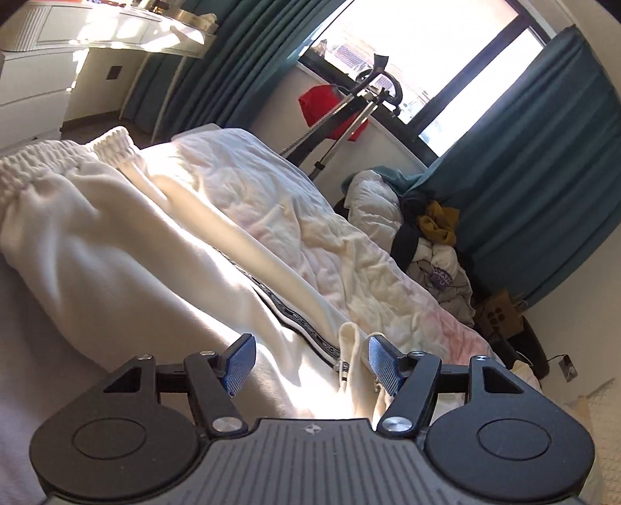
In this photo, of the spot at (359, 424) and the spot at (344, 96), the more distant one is the spot at (344, 96).
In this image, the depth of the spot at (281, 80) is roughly 137 centimeters.
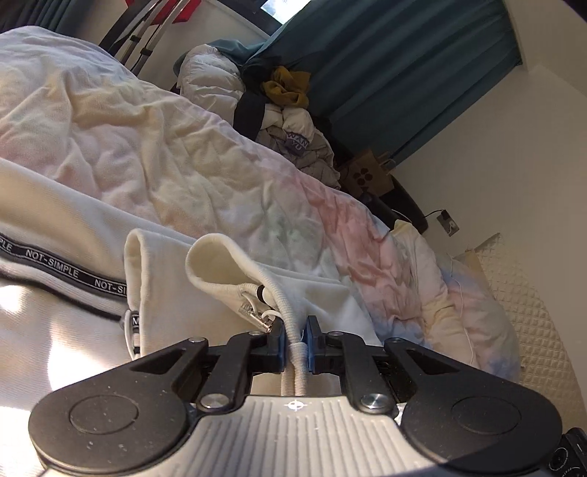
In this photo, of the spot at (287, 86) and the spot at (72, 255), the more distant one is the spot at (287, 86).
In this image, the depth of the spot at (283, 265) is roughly 38 centimeters.
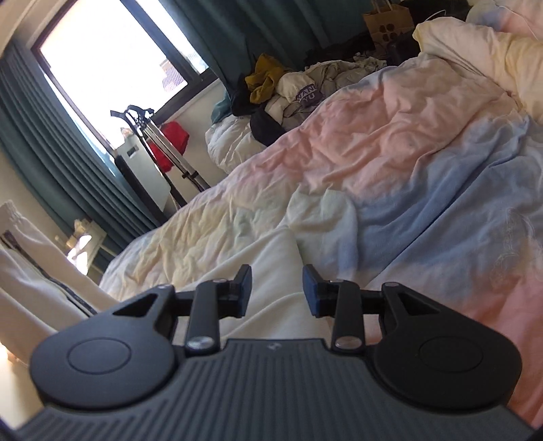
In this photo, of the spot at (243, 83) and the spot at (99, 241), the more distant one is the spot at (99, 241).
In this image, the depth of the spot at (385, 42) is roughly 116 centimeters.
